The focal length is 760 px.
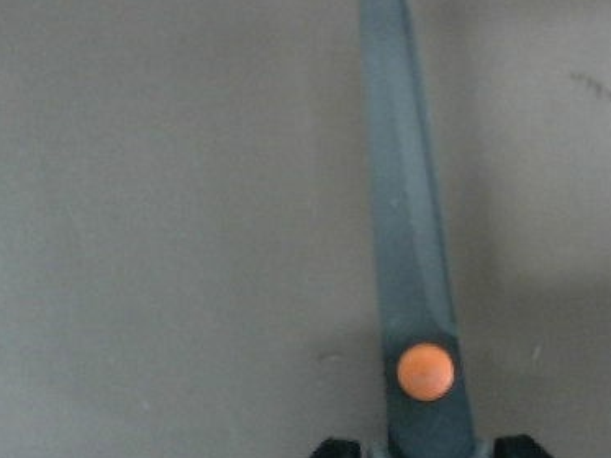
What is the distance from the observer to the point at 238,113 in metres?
0.150

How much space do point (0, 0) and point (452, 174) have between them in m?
0.092

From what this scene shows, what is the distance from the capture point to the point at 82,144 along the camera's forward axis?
0.153m

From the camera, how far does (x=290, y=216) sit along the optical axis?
15.2 cm

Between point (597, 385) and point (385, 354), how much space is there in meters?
0.050

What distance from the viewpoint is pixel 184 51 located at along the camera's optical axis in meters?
0.149

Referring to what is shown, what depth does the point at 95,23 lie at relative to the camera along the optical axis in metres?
0.149

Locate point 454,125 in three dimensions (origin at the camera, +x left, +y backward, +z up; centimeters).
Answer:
(-2.9, -14.8, 2.0)

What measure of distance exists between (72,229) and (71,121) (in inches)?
0.84

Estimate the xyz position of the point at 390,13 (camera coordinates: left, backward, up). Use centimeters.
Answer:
(-1.6, -14.3, 4.0)

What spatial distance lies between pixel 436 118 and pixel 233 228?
46 mm

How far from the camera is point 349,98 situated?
148 mm

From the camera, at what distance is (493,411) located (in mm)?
155

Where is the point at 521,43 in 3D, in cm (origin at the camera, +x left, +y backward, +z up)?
(-4.2, -14.5, 3.6)

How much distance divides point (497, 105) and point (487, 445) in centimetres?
6.5

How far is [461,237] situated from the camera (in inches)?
5.93

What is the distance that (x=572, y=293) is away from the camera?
0.495 feet
